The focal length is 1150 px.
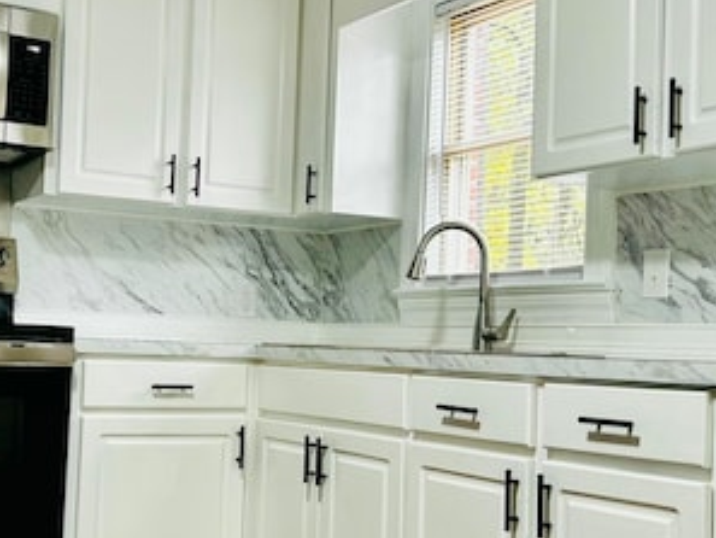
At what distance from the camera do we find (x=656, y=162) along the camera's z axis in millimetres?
2622

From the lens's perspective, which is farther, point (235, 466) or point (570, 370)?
point (235, 466)

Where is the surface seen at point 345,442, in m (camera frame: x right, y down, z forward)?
(-0.03, 0.44, 2.96)

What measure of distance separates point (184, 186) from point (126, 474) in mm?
925

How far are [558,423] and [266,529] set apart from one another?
4.08ft

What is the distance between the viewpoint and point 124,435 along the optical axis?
321cm

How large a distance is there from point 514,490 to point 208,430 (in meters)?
1.18

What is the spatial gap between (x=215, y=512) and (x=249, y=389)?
0.37 m

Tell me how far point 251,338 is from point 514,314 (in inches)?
43.3

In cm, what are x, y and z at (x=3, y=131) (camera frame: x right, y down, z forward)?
(-101, -39, 321)

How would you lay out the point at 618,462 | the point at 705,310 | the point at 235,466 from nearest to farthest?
the point at 618,462 < the point at 705,310 < the point at 235,466

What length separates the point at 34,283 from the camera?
11.7ft

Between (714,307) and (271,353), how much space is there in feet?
3.97

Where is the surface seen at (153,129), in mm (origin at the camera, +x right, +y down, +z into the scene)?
(-634, -434, 3535)

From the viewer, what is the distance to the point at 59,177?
11.0 ft

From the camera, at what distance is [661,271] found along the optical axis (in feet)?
9.46

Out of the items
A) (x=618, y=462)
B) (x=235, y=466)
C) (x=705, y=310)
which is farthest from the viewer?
(x=235, y=466)

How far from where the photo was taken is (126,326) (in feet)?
12.2

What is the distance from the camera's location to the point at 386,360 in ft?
9.26

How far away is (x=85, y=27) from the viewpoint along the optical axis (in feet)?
11.2

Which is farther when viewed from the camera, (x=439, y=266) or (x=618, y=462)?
(x=439, y=266)

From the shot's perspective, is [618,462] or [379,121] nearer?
[618,462]

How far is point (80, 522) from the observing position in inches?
123
